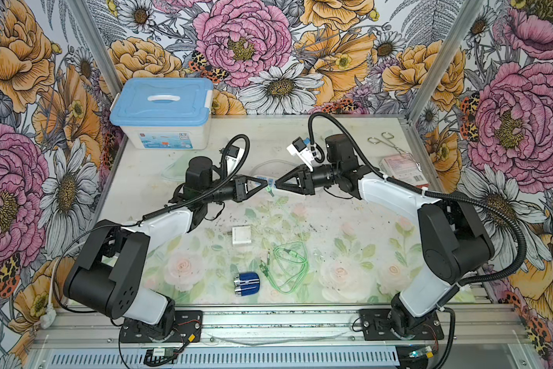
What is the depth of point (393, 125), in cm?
123.1
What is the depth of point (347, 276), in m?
0.838
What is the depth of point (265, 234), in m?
0.923
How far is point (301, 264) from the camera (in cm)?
85.6
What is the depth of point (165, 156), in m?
1.111
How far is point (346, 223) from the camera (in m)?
0.944
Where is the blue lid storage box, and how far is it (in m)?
(153, 123), 0.991 m
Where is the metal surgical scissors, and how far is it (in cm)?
(386, 136), 117.5 cm
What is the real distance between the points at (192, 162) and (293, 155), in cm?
26.4
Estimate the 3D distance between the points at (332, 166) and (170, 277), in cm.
54.7
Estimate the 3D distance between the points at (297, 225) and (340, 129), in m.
0.429
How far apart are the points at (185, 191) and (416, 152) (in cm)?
90.6
